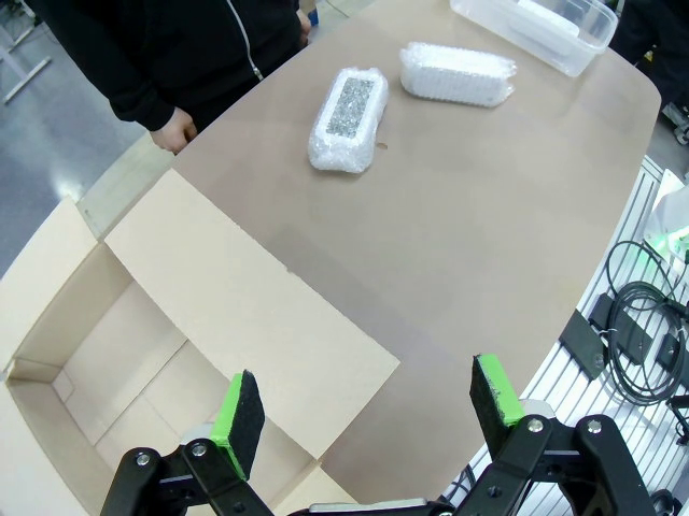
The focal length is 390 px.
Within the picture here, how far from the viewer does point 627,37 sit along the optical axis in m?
1.065

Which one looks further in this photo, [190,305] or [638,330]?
[638,330]

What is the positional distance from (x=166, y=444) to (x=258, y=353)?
219 mm

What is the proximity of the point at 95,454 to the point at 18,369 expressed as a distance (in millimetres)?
157

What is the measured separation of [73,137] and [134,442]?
1.898m

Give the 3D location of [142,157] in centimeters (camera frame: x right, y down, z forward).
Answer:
(-92.7, -48.5, 159.4)

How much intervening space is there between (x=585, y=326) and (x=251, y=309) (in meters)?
0.553

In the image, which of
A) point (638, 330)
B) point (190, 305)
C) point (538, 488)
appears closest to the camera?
point (190, 305)

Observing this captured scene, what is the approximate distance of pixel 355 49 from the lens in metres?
0.612

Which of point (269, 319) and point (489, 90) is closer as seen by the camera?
point (269, 319)

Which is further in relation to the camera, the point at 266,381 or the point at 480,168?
the point at 480,168

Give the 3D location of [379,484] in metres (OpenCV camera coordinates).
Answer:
(0.043, 0.264, 0.410)

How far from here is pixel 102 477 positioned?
1.257 ft

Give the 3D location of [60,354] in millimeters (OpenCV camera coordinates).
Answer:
(-402, 131, 440)

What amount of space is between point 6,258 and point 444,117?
6.740ft

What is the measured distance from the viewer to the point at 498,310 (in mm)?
468

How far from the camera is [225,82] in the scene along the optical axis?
639 millimetres

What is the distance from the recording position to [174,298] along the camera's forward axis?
0.378m

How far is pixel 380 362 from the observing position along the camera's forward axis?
0.351 meters

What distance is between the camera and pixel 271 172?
540mm

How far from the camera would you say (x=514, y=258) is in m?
0.487

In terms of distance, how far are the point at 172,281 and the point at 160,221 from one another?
0.241 ft

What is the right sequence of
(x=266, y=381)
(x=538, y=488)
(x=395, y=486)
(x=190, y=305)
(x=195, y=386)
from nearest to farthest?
(x=266, y=381) → (x=190, y=305) → (x=395, y=486) → (x=195, y=386) → (x=538, y=488)
